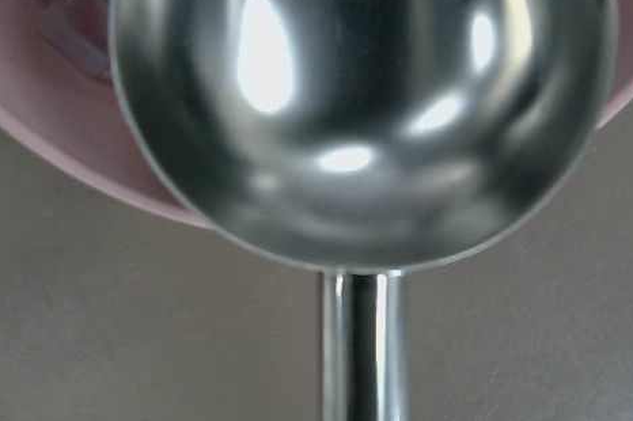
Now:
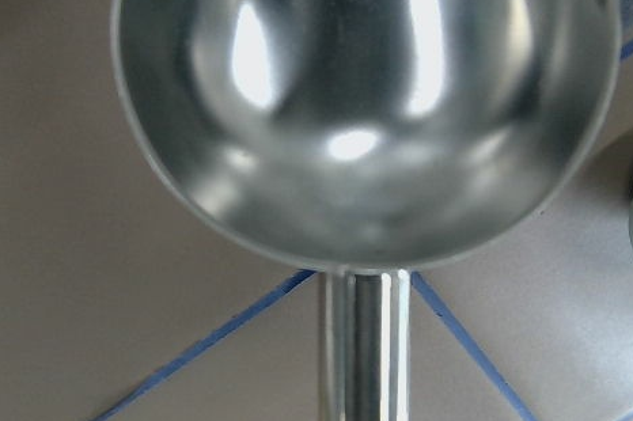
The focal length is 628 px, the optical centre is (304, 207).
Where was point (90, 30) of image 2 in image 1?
out of view
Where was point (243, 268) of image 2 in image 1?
out of view
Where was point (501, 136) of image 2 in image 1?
moved
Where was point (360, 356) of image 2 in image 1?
moved
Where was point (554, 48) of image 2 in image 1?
moved
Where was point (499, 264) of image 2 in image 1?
out of view
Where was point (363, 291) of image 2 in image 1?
moved
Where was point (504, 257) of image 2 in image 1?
out of view
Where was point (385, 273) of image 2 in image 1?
moved
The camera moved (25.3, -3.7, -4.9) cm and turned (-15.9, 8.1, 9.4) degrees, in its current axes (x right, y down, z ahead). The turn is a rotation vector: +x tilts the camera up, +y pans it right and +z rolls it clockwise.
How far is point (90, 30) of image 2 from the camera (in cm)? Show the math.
In image 1: out of view, so can't triangulate
Estimated depth ≈ 30.7 cm
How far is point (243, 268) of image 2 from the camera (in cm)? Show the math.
In image 1: out of view, so can't triangulate
Estimated depth ≈ 41.2 cm
